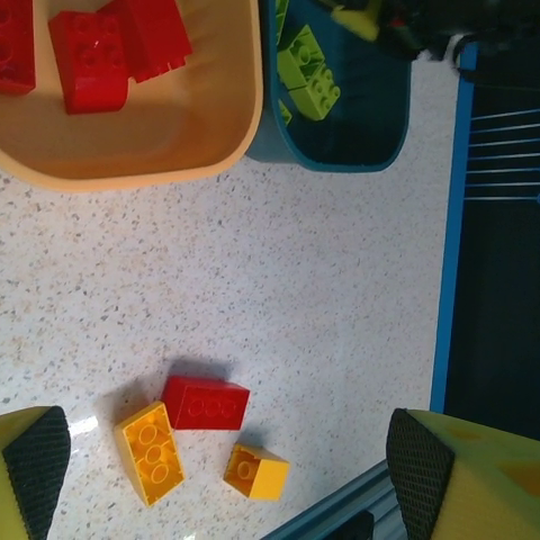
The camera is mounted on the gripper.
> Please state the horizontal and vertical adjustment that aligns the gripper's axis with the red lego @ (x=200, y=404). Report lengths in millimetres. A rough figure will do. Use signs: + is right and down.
(-19, 151)
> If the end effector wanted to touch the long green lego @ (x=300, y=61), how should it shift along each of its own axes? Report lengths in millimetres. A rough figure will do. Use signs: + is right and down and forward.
(53, -63, 298)
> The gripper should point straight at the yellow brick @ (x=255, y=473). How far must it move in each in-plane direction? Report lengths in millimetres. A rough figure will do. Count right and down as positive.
(23, 225)
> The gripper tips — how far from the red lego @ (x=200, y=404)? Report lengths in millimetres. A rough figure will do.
222
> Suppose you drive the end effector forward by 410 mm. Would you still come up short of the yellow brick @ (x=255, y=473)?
Nope.
